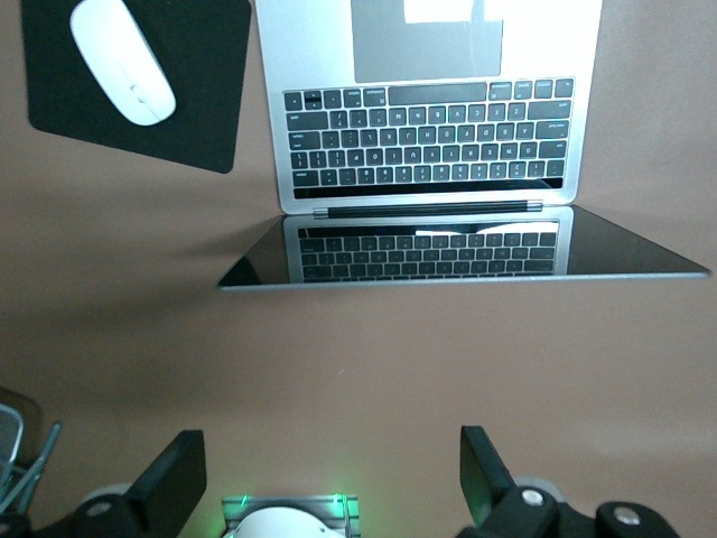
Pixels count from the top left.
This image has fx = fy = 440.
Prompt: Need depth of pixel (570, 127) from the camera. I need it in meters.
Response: 0.413 m

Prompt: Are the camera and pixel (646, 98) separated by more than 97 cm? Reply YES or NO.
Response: NO

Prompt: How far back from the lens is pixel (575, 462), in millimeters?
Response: 575 mm

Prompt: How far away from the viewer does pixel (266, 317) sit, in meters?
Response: 0.508 m

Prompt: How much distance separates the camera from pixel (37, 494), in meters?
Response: 0.629 m

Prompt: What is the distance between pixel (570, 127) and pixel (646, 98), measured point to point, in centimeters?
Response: 7.5 cm

